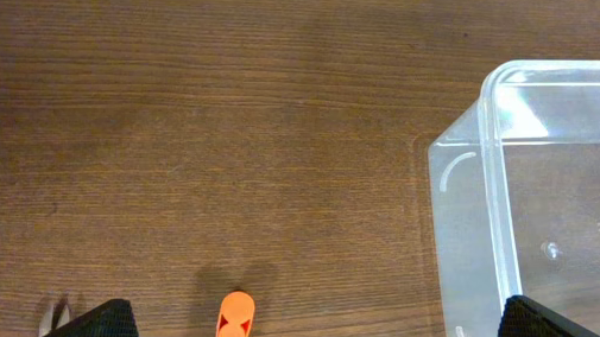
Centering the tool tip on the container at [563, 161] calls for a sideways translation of 7.2in to the right.
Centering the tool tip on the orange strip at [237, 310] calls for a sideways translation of 1.9in to the left.
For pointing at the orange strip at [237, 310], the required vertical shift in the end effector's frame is down.
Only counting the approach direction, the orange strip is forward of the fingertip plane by 3.7in.
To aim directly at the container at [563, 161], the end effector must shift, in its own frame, down.
